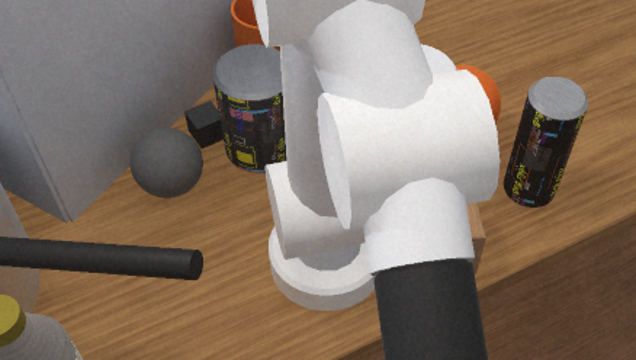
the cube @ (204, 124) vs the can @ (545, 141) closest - The can.
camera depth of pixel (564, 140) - 65.9 cm.
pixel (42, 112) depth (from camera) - 64.8 cm.
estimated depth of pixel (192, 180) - 72.9 cm.
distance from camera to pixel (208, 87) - 84.7 cm.
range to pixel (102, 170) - 74.8 cm.
